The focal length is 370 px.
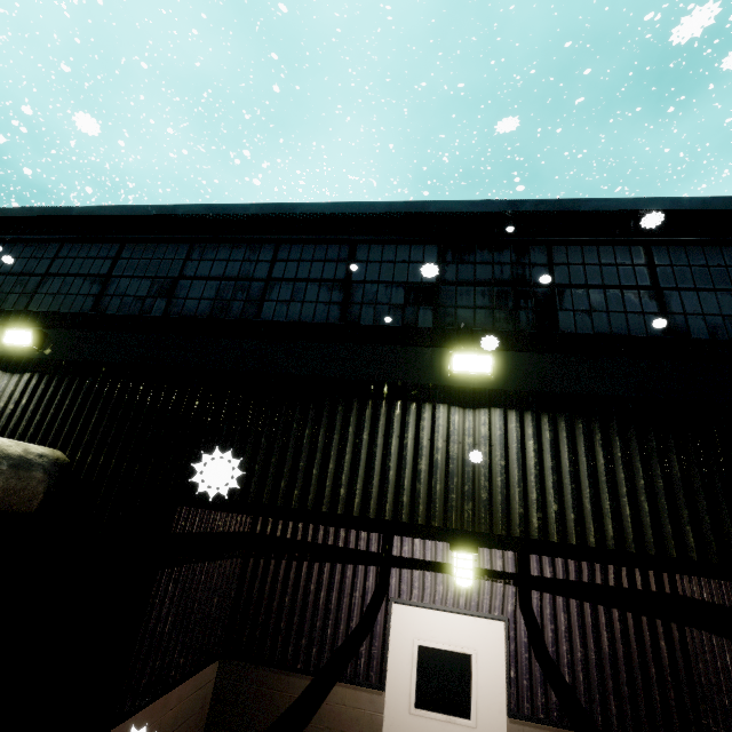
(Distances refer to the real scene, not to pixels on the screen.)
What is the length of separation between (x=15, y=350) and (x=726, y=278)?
9.47 meters

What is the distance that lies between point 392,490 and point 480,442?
107 centimetres

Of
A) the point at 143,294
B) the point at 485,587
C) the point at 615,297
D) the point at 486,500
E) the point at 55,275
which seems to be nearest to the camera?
the point at 486,500

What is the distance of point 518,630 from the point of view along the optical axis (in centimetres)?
481

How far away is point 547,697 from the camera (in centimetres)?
451

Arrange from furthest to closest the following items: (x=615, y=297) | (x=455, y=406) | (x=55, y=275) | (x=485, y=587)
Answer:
1. (x=55, y=275)
2. (x=485, y=587)
3. (x=615, y=297)
4. (x=455, y=406)

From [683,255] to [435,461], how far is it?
4.15 m

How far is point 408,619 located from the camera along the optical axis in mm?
5039

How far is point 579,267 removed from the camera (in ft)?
15.7

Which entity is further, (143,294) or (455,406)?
(143,294)

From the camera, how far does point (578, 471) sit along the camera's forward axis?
3.66 m

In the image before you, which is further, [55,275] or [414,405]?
[55,275]

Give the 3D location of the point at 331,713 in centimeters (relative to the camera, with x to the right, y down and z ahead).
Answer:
(-45, 448, 472)

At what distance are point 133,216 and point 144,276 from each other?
112 centimetres

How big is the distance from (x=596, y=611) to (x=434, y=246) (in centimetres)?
534

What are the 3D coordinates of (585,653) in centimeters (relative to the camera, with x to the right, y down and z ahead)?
(277, 364, 463)

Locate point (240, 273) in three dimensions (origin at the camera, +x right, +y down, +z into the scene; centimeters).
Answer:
(-187, -138, 547)

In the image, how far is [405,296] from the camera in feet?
16.2

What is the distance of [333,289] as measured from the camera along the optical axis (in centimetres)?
513

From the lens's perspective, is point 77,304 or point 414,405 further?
point 77,304

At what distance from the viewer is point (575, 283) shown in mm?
4684

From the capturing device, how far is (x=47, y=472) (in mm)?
4043

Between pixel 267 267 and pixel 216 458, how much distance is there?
15.2 feet
